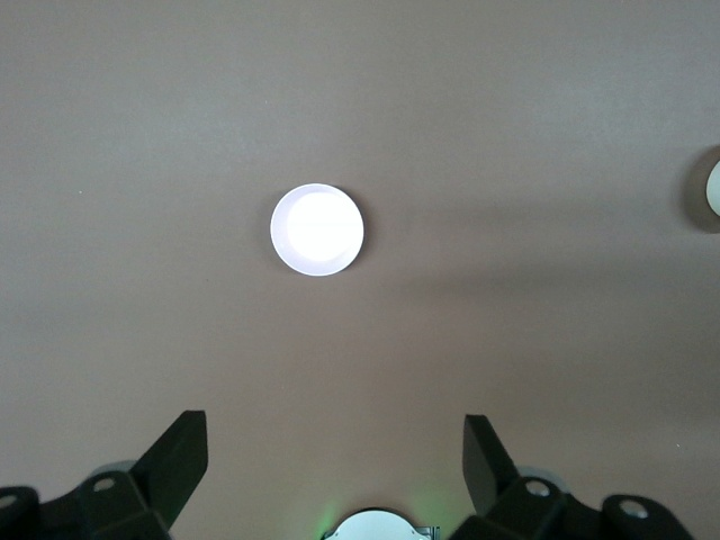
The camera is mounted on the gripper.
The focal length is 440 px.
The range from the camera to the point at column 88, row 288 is 0.624 metres.
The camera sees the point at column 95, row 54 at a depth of 0.552 metres.
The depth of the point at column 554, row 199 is 0.588 metres.
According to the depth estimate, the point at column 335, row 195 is 0.585 metres from the camera.
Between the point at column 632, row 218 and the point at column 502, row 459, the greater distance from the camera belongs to the point at column 632, row 218.
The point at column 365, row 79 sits 0.556 metres from the camera.
